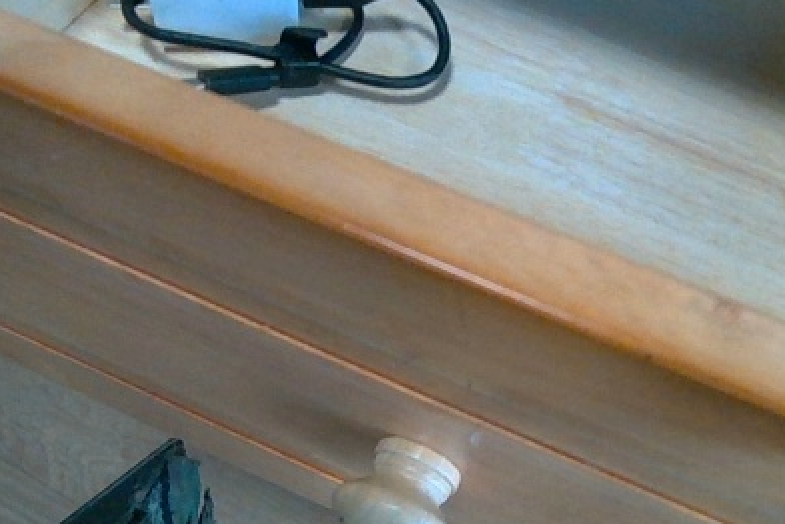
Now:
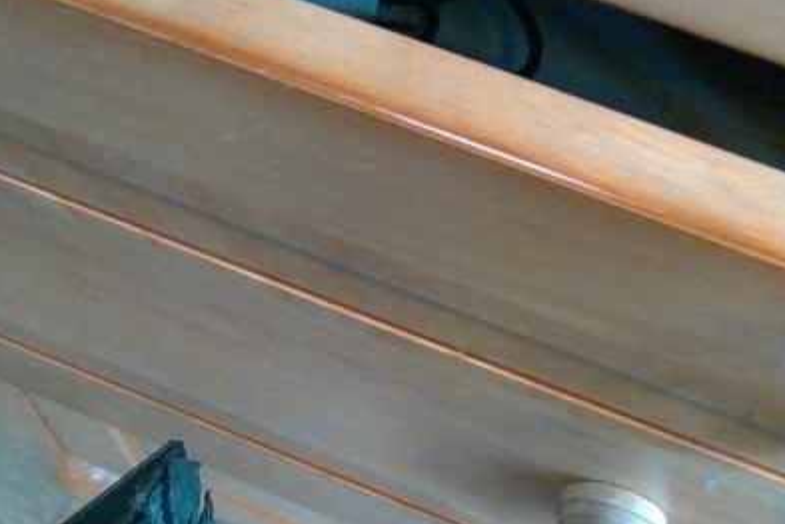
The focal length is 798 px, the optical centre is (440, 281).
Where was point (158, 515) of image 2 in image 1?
on the gripper
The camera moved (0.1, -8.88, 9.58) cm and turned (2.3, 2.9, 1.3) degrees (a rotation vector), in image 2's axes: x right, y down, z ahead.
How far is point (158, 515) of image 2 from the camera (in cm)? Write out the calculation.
Match in image 1: it moves with the camera, so can't triangulate
Depth ≈ 8.9 cm
